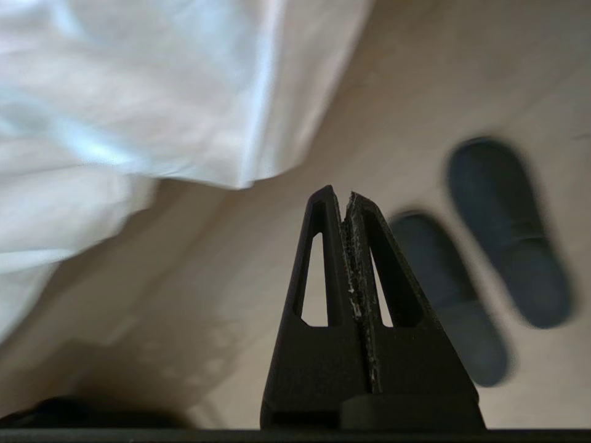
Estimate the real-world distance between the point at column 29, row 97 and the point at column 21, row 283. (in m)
approximately 0.251 metres
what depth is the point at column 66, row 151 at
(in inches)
approximately 8.0 inches
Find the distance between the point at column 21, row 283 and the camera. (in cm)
approximately 32.9 centimetres
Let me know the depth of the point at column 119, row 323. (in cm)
approximately 80.4 centimetres
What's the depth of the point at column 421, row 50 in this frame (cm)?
approximately 56.4 centimetres
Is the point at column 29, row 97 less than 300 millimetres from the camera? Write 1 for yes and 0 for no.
1
